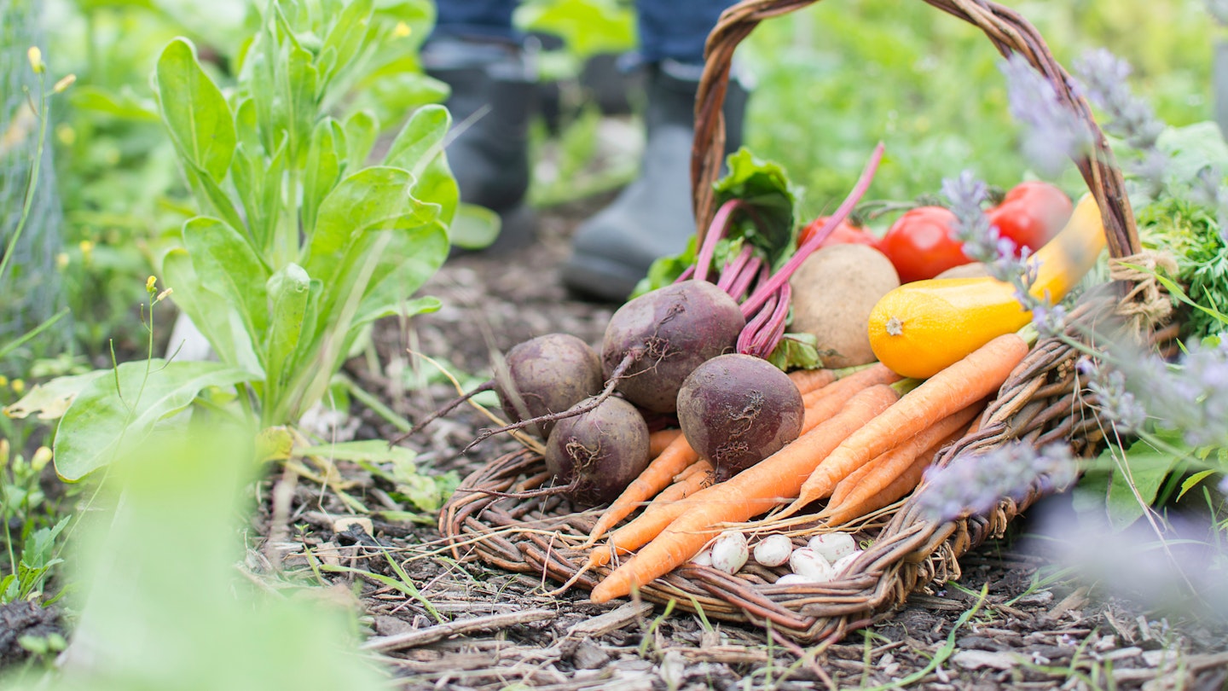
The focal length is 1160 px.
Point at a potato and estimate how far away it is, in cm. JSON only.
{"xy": [842, 300], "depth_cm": 60.7}
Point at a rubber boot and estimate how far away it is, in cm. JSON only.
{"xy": [649, 194], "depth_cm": 93.7}
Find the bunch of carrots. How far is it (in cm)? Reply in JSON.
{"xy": [808, 470], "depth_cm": 55.1}
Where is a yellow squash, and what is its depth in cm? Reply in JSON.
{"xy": [976, 303], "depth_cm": 56.3}
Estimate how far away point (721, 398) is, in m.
0.52
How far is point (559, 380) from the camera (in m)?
0.57
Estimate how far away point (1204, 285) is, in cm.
56.8
